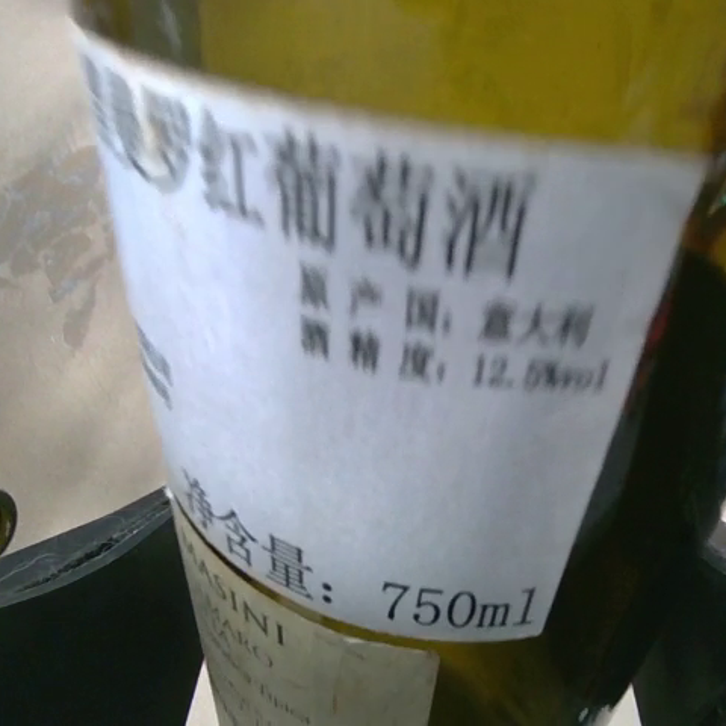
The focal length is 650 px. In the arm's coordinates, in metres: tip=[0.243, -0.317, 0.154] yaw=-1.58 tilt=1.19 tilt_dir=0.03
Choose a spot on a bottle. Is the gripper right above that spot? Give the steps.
Bottle: at (495, 215)
Spot straight below the gripper: (415, 479)
Error right in the image ~ 0.019 m
Error up in the image ~ -0.004 m
Image right, in the arm's axes = (cos(yaw), sin(yaw)) = (cos(-1.58), sin(-1.58)) = (-0.009, -1.000)
Image up, in the arm's axes = (-sin(yaw), cos(yaw)) = (1.000, -0.009)
Move = error right * image right + error up * image up = 0.019 * (-0.009, -1.000) + (-0.004) * (1.000, -0.009) = (-0.004, -0.019) m
New position = tip + move = (0.243, -0.317) + (-0.004, -0.019) = (0.239, -0.336) m
Length of the move = sqrt((-0.004)**2 + (-0.019)**2) = 0.019 m
Lined up (within 0.02 m)? 0.019 < 0.02, so yes
